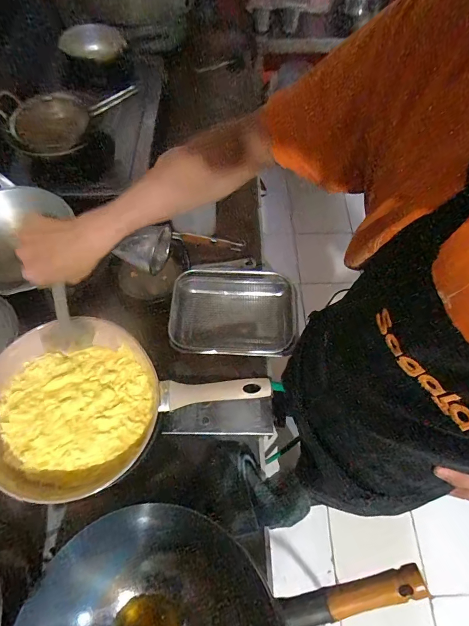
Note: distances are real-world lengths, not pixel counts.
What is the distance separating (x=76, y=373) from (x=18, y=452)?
155 mm

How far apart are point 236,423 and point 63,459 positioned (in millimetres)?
322

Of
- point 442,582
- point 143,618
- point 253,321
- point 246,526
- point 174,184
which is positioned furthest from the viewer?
point 442,582

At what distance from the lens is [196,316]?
34.44 inches

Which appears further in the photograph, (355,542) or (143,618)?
(355,542)

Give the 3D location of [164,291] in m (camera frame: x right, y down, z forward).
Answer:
(-0.183, -0.057, 0.921)

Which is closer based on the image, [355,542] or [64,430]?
[64,430]

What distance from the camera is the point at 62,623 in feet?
1.770

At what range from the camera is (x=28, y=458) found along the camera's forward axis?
1.914 ft

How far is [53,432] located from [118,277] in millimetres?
446

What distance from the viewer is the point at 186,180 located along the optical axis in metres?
0.443

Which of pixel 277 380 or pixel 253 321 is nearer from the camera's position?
pixel 277 380

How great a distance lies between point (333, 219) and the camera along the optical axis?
1802 millimetres

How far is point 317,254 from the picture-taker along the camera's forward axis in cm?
185.2

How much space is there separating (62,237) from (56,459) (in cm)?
37.8

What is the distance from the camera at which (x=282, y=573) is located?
3.793ft

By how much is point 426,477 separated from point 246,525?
368mm

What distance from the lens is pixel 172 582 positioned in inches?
23.40

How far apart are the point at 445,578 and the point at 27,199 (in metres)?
1.806

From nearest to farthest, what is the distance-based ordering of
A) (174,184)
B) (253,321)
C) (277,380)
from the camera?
1. (174,184)
2. (277,380)
3. (253,321)

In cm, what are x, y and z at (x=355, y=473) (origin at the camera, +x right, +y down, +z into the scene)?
(17.6, 23.3, 50.9)

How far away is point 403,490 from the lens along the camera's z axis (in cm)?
47.0

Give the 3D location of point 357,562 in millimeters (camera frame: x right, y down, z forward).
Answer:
(422, 853, 1197)
